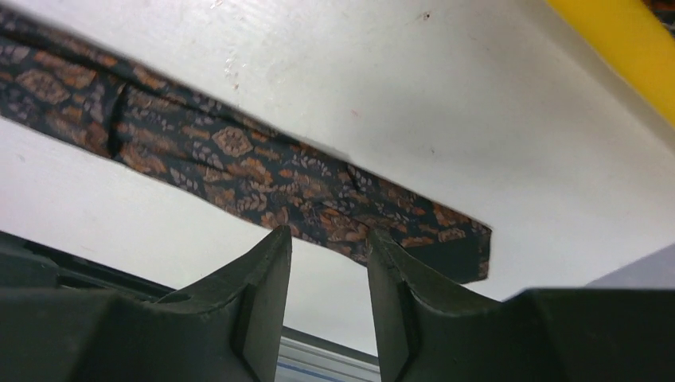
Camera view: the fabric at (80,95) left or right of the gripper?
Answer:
left
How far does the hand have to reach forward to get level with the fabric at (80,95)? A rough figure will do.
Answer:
about 6 cm
